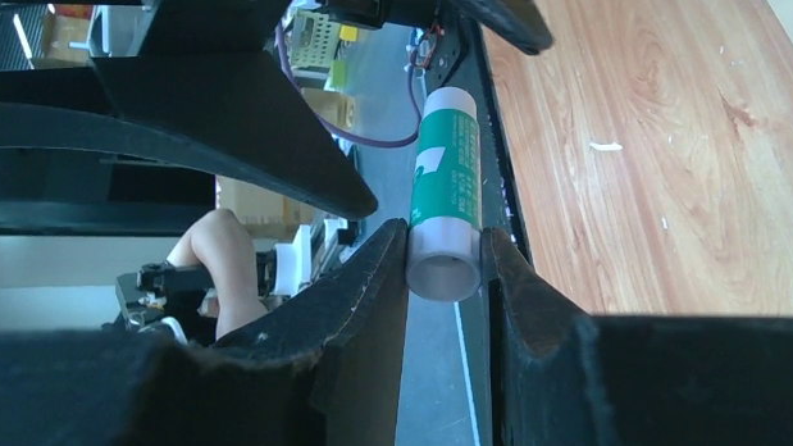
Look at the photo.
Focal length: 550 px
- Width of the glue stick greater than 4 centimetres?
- no
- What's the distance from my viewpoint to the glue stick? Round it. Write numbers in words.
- thirteen centimetres
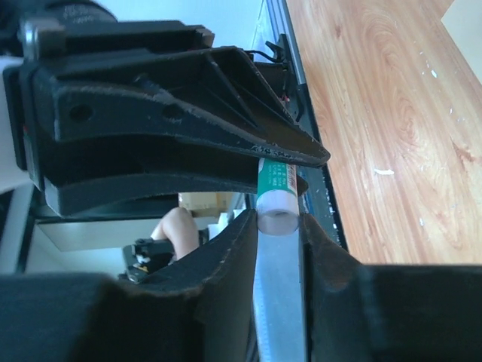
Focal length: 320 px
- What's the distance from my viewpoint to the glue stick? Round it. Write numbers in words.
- fourteen centimetres
